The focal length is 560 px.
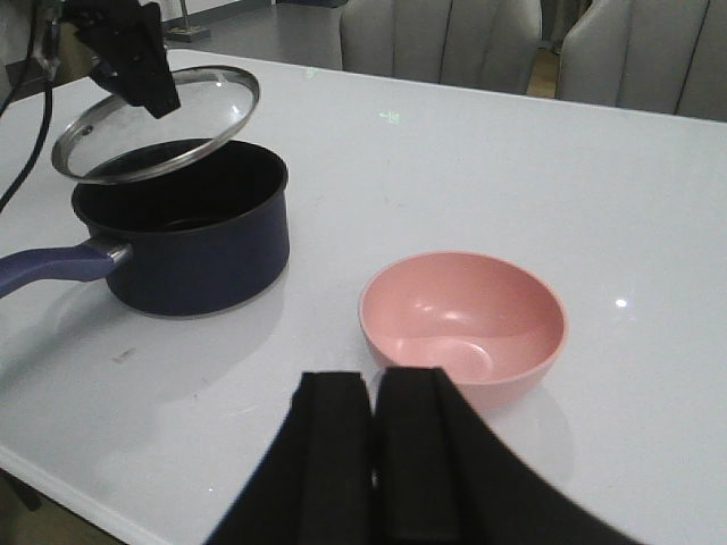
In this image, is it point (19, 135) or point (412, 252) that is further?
point (19, 135)

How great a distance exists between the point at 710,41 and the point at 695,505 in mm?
1046

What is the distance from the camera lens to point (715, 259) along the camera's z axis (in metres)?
0.509

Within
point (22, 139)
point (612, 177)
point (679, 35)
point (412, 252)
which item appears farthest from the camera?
point (679, 35)

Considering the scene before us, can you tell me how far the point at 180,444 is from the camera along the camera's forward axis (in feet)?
1.167

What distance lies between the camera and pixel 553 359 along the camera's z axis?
323 mm

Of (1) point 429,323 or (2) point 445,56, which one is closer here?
(1) point 429,323

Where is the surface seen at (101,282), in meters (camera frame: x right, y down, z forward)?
(-0.228, 0.020, 0.497)

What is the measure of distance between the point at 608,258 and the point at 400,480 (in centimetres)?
49.0

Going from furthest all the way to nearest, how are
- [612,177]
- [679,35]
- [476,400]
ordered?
[679,35] → [612,177] → [476,400]

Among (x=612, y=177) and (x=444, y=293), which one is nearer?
(x=444, y=293)

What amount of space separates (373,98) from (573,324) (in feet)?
1.812

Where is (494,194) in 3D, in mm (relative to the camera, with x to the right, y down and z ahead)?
(148, -71, 617)

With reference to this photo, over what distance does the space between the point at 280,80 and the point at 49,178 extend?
43.1 centimetres

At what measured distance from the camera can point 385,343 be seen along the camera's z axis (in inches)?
15.56

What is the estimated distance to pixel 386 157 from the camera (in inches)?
27.61

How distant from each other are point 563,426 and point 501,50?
103.0cm

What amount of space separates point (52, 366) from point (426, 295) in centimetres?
28.1

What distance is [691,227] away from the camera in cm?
55.5

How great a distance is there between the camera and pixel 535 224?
564 millimetres

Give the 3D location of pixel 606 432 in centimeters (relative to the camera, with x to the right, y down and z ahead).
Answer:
(15.5, 10.9, 35.6)

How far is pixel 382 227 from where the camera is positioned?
565mm

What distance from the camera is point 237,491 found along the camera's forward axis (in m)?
0.328
